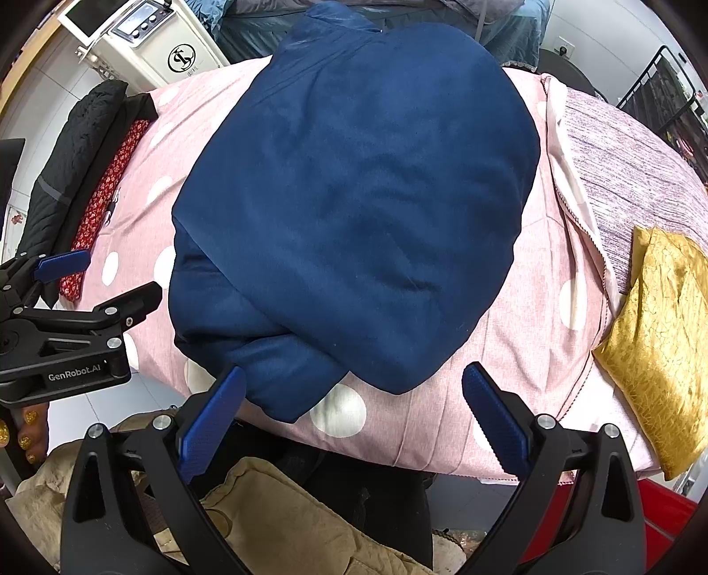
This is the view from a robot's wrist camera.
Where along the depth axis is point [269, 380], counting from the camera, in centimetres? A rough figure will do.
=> 23 centimetres.
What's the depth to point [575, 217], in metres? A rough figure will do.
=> 0.26 metres.
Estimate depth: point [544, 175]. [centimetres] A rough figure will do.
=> 30 centimetres.
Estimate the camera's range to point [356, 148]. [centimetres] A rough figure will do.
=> 15 centimetres.
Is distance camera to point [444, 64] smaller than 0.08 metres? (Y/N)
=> N.
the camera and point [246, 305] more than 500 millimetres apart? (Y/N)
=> N.
